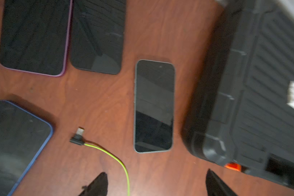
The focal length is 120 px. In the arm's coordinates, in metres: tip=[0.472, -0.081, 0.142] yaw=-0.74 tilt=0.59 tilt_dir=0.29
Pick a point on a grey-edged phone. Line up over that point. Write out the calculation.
Grey-edged phone: pixel (154, 106)
Where the gripper would land: (135, 139)
Gap right in the image ≈ 0.034 m
Gap up in the image ≈ 0.052 m
Image right, in the arm's axes = (cos(yaw), sin(yaw)) = (cos(-0.74), sin(-0.74)) = (0.738, -0.674)
Image up, in the arm's axes = (-sin(yaw), cos(yaw)) = (0.674, 0.738)
Move = gap right * image right + gap up * image up = 0.034 * (0.738, -0.674) + 0.052 * (0.674, 0.738) = (0.060, 0.015) m
New position = tip + move = (0.472, -0.081) + (0.060, 0.015) = (0.532, -0.066) m
Length of the move = sqrt(0.060^2 + 0.015^2) = 0.062 m
Lined up already (within 0.02 m)? 0.062 >= 0.02, so no
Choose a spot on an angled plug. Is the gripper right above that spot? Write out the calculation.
Angled plug: pixel (78, 138)
Where the gripper would land: (135, 139)
Gap right in the image ≈ -0.085 m
Gap up in the image ≈ 0.008 m
Image right, in the arm's axes = (cos(yaw), sin(yaw)) = (cos(-0.74), sin(-0.74)) = (0.738, -0.674)
Image up, in the arm's axes = (-sin(yaw), cos(yaw)) = (0.674, 0.738)
Move = gap right * image right + gap up * image up = -0.085 * (0.738, -0.674) + 0.008 * (0.674, 0.738) = (-0.057, 0.063) m
New position = tip + move = (0.472, -0.081) + (-0.057, 0.063) = (0.415, -0.018) m
Length of the move = sqrt((-0.057)^2 + 0.063^2) = 0.085 m
Lined up (within 0.02 m)? 0.085 >= 0.02, so no
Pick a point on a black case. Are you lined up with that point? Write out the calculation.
Black case: pixel (268, 88)
Where the gripper would land: (135, 139)
Gap right in the image ≈ 0.210 m
Gap up in the image ≈ 0.080 m
Image right, in the arm's axes = (cos(yaw), sin(yaw)) = (cos(-0.74), sin(-0.74)) = (0.738, -0.674)
Image up, in the arm's axes = (-sin(yaw), cos(yaw)) = (0.674, 0.738)
Move = gap right * image right + gap up * image up = 0.210 * (0.738, -0.674) + 0.080 * (0.674, 0.738) = (0.209, -0.082) m
New position = tip + move = (0.472, -0.081) + (0.209, -0.082) = (0.681, -0.163) m
Length of the move = sqrt(0.209^2 + (-0.082)^2) = 0.225 m
Lined up (within 0.02 m)? 0.225 >= 0.02, so no
